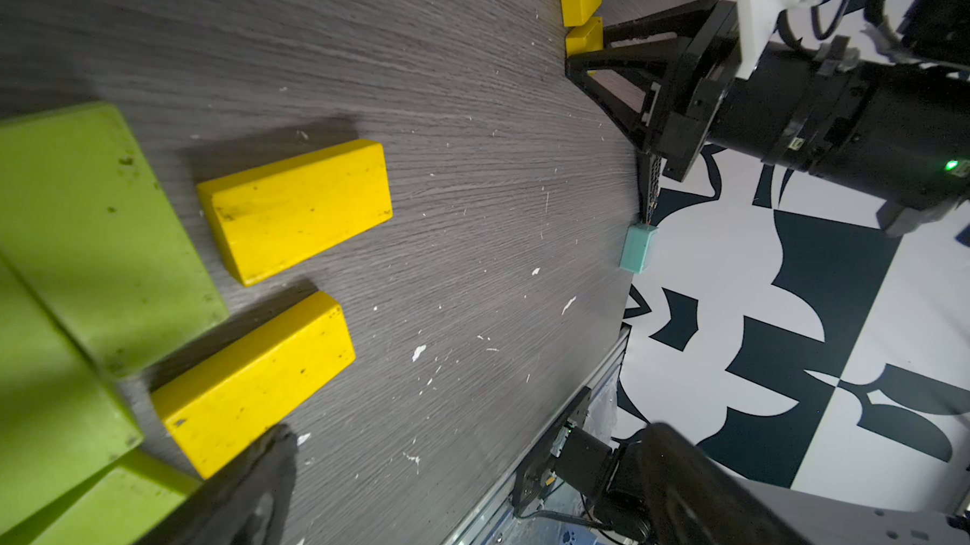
what correction lines the end effector up with the bigger yellow block seen at <583, 4>? horizontal and vertical
Roughly is fine.
right 3 in, up 4 in
Does the small yellow block seen at <217, 407> lie left or right of the jaws?
left
Tell me whether the jaws would still fall short of the bigger yellow block seen at <583, 4> once pushed 5 in along their axis. Answer yes or no.
yes
